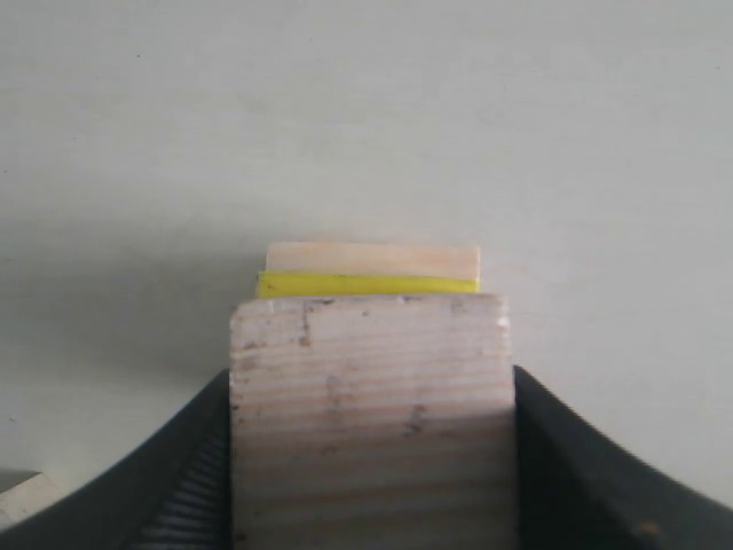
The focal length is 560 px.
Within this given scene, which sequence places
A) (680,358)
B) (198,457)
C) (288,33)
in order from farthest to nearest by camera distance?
(288,33), (680,358), (198,457)

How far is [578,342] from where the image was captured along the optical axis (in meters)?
0.285

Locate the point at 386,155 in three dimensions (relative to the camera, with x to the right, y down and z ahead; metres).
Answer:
(0.012, -0.051, 0.297)

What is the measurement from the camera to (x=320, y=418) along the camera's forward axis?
97mm

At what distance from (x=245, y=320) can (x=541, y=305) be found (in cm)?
22.0

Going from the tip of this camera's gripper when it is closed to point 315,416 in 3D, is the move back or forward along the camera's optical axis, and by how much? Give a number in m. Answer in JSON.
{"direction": "back", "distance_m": 0.023}

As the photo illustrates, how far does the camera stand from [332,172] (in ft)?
0.979

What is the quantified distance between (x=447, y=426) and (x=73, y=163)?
28.4 centimetres

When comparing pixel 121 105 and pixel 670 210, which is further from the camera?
pixel 121 105

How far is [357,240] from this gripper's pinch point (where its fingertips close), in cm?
18.0

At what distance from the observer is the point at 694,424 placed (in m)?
0.280

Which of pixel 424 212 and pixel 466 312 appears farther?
pixel 424 212

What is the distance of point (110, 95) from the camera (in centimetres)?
30.9

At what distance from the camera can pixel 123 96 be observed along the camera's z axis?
308 millimetres

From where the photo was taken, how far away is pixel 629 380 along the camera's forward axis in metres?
0.283

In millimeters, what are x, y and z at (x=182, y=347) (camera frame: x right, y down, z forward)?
(-96, 50, 300)

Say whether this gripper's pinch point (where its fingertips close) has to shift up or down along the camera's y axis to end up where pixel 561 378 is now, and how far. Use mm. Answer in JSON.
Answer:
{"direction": "down", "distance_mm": 30}

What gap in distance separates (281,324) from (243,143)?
0.222m

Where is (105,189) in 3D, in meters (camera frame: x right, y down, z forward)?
(-0.139, -0.034, 0.307)

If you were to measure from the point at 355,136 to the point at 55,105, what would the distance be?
0.165 metres

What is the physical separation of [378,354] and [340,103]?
0.739ft

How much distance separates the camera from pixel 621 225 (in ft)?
0.941

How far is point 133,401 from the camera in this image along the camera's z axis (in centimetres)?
30.1

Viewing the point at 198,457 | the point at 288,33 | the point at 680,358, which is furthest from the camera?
the point at 288,33

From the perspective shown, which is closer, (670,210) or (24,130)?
(670,210)

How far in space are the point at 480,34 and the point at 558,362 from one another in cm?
17.4

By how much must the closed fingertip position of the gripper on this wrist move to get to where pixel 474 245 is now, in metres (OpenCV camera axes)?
(0.055, -0.037, 0.171)
